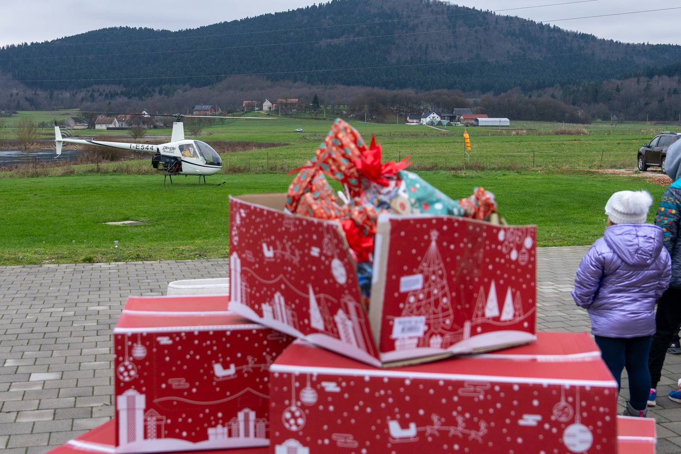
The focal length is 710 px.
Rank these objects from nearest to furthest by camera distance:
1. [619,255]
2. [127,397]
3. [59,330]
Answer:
[127,397] → [619,255] → [59,330]

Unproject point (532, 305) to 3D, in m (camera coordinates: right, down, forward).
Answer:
(0.72, 0.29, 2.66)

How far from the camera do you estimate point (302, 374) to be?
226cm

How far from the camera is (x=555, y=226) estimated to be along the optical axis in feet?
51.3

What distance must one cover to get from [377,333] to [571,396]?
62 cm

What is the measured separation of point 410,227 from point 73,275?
8984mm

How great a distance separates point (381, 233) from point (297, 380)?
0.54 meters

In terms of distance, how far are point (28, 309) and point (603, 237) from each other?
6.42 metres

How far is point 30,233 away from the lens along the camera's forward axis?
606 inches

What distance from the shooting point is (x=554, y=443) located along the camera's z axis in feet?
7.05

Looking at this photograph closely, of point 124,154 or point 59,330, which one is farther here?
point 124,154

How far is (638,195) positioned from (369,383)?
2.74 meters

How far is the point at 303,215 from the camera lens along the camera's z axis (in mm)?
2542

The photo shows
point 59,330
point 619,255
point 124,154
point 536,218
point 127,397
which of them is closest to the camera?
point 127,397

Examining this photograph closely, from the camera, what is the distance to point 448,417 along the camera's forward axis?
2206 mm

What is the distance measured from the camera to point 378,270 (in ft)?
7.25

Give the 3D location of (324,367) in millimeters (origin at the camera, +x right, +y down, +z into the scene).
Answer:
(-50, 451, 2266)

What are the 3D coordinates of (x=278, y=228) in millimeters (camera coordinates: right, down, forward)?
(-218, 5, 2499)

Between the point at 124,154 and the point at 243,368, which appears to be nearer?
the point at 243,368

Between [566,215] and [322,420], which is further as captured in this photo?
[566,215]

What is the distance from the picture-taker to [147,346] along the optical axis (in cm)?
269

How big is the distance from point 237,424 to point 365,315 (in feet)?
2.84

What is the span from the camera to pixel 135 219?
17781mm
